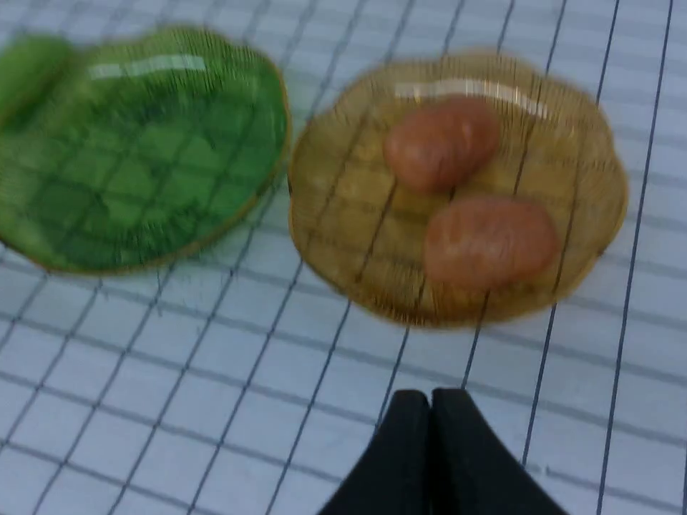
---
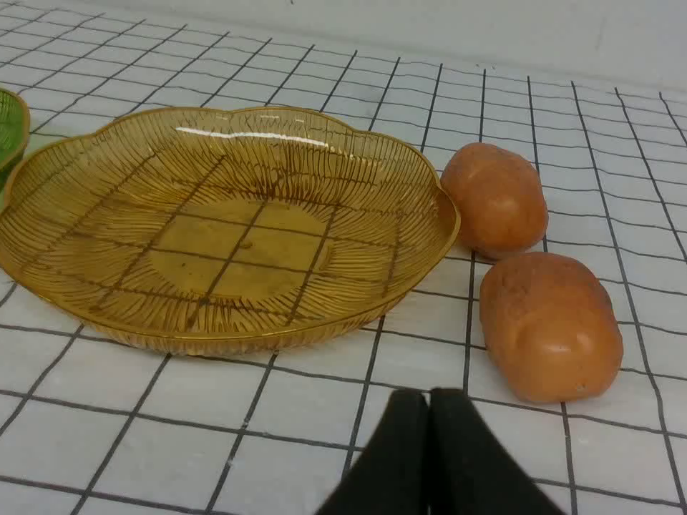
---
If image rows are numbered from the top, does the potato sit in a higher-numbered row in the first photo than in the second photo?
no
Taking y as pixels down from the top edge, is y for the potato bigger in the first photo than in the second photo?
no
